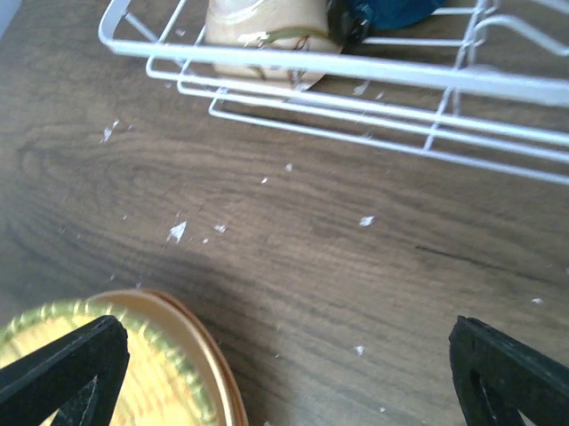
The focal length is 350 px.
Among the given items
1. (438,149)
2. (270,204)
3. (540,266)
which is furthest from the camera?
(270,204)

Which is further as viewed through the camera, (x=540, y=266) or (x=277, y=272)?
(x=277, y=272)

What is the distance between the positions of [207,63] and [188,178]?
0.131 metres

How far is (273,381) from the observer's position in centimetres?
23.3

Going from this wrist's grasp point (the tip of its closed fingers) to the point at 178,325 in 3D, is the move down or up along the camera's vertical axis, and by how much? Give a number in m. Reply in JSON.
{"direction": "down", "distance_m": 0.036}

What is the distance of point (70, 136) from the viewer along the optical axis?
0.403 metres

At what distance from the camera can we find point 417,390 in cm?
20.1

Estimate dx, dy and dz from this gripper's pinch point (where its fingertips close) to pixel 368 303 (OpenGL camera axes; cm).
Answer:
(5.4, -2.5, -13.1)

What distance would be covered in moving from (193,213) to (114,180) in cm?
11.2

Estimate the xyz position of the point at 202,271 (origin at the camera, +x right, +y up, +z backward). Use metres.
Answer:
(-0.065, -0.047, -0.281)

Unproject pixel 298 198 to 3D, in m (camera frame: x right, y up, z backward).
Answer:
(0.012, 0.011, -0.269)

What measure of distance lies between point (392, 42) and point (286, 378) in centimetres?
25.9

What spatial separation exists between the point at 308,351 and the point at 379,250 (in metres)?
0.083

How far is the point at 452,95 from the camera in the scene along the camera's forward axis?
247 mm

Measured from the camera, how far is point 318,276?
0.801 feet

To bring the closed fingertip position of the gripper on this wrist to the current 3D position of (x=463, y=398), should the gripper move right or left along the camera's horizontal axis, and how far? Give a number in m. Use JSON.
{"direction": "right", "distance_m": 0.044}

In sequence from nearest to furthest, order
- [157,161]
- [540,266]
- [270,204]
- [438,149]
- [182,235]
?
[540,266], [438,149], [270,204], [182,235], [157,161]

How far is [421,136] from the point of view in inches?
9.71

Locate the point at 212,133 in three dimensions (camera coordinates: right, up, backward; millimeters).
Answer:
(-66, 74, -322)

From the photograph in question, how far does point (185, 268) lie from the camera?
0.943 feet

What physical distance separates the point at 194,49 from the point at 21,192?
345mm

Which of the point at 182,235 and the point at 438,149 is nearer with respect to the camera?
the point at 438,149

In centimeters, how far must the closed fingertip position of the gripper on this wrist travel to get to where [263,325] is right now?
16.0

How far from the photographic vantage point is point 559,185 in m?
0.206

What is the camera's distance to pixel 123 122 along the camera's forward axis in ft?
1.229

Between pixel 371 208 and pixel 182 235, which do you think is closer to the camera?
pixel 371 208

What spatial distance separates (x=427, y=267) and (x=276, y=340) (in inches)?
4.41
